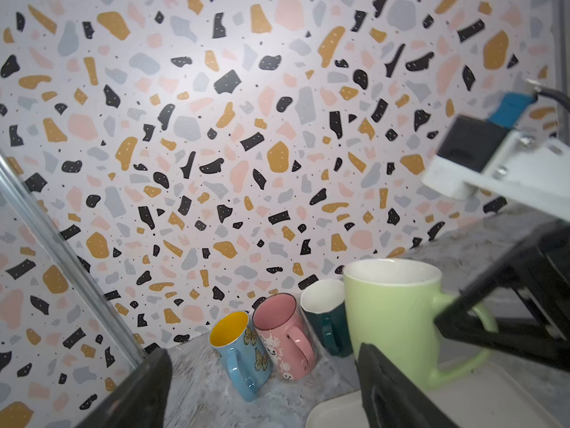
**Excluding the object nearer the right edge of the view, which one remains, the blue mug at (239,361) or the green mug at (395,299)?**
The blue mug.

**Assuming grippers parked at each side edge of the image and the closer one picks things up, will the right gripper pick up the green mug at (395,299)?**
Yes.

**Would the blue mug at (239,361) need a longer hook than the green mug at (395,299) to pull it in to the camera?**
Yes.

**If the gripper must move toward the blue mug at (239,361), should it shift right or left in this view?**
Left.

